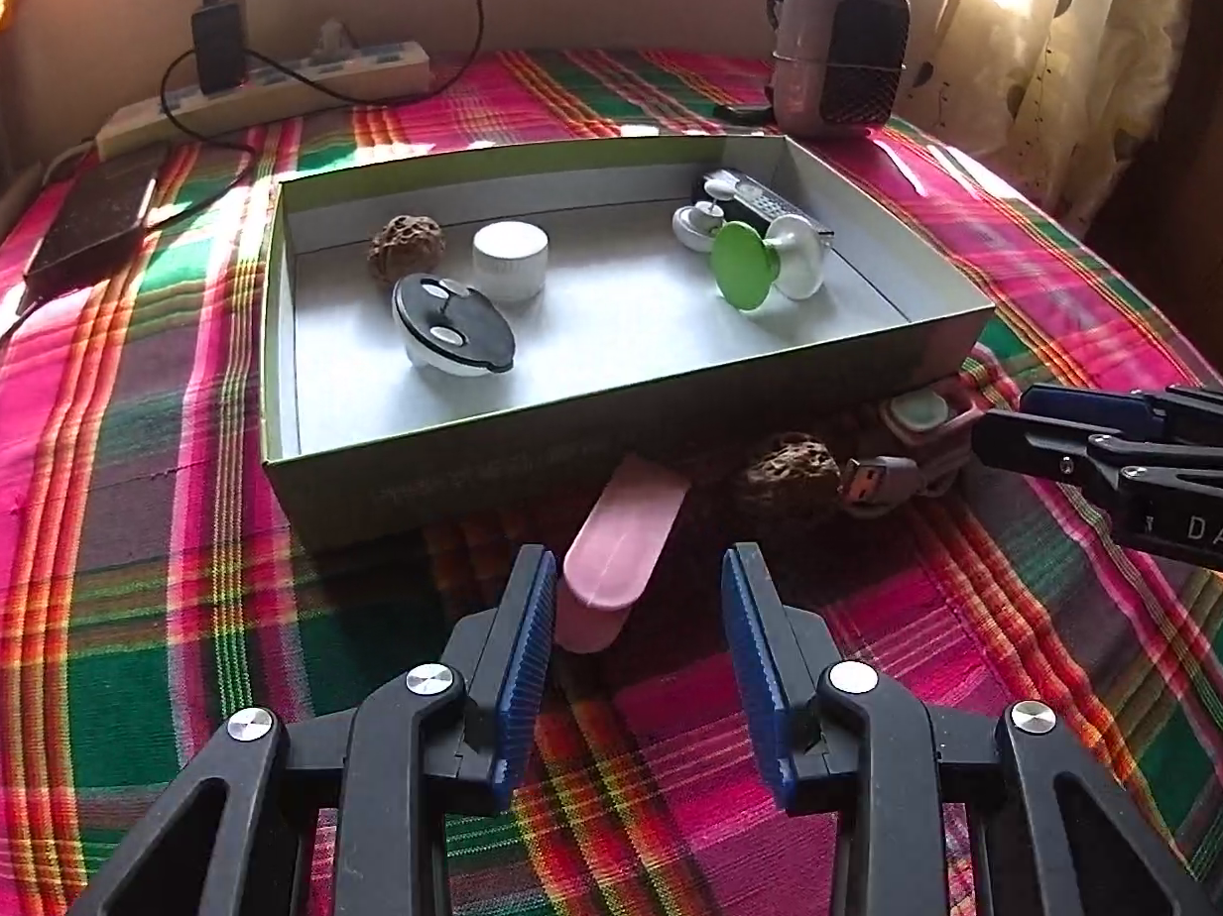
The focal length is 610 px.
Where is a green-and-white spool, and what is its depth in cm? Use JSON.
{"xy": [762, 264], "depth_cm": 20.9}
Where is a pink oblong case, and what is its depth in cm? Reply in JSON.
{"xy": [623, 541], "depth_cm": 12.6}
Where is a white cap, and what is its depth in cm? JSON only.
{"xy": [511, 259], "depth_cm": 20.2}
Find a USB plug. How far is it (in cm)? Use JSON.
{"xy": [876, 477], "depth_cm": 16.1}
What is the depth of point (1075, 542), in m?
0.17
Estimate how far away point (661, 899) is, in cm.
9.4
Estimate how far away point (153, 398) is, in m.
0.16
